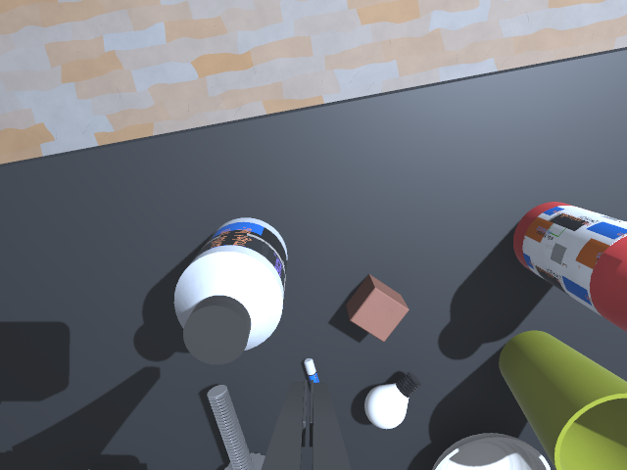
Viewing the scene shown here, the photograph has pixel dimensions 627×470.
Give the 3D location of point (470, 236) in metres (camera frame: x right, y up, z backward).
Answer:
(0.116, -0.001, -0.333)

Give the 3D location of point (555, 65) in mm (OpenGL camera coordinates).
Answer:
(164, 115, -306)

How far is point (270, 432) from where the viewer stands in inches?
14.51

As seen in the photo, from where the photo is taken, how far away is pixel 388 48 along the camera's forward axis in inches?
42.31

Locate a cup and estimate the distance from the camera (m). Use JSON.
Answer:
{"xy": [562, 397], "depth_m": 0.271}

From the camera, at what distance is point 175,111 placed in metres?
1.096

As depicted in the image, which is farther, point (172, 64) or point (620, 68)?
point (172, 64)

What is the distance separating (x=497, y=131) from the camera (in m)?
0.315

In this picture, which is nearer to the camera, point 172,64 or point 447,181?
point 447,181

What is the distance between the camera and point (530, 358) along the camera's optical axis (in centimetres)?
31.9

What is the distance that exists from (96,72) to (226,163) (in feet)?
3.090

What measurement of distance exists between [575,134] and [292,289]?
0.230 m

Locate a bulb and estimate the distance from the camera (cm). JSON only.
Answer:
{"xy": [390, 401], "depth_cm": 33.4}

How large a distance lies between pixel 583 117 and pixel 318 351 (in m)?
0.255

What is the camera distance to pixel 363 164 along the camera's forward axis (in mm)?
318

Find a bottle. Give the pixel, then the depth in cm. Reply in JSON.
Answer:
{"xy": [232, 291], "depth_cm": 22.4}

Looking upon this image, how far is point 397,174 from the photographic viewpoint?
1.052ft

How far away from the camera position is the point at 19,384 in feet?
1.155

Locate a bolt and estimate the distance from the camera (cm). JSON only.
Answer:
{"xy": [232, 431], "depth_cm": 33.9}

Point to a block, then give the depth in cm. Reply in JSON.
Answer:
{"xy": [376, 307], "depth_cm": 31.3}

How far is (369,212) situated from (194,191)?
0.413 feet

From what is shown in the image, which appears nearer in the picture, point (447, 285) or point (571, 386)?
point (571, 386)
